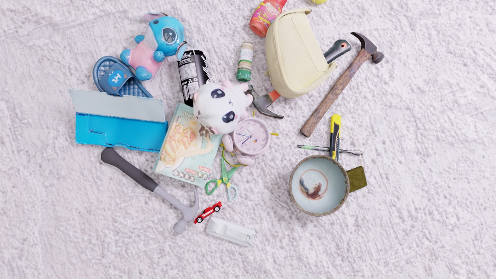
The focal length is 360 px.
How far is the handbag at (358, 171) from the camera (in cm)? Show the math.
Edge pixels: (349, 130), (357, 190)
Real size parallel to the image plane ≈ 16.8 cm
Size in the image = √((357 − 349)² + (190 − 130)²) = 61 px
Distance from the camera = focal length × real size ÷ size in the image = 360 × 16.8 ÷ 61 = 99.1 cm
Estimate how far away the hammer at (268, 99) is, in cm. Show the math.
Edge pixels: (253, 98), (351, 47)
Real size parallel to the image plane ≈ 31.7 cm
Size in the image = √((351 − 253)² + (98 − 47)²) = 110 px
Distance from the camera = focal length × real size ÷ size in the image = 360 × 31.7 ÷ 110 = 103.7 cm
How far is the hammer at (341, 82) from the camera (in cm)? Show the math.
Edge pixels: (362, 34), (308, 137)
Real size parallel to the image plane ≈ 33.3 cm
Size in the image = √((362 − 308)² + (137 − 34)²) = 116 px
Distance from the camera = focal length × real size ÷ size in the image = 360 × 33.3 ÷ 116 = 103.3 cm
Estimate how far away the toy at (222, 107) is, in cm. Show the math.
Edge pixels: (192, 100), (252, 100)
Real size parallel to the image plane ≈ 15.7 cm
Size in the image = 252 − 192 = 60 px
Distance from the camera = focal length × real size ÷ size in the image = 360 × 15.7 ÷ 60 = 94.2 cm
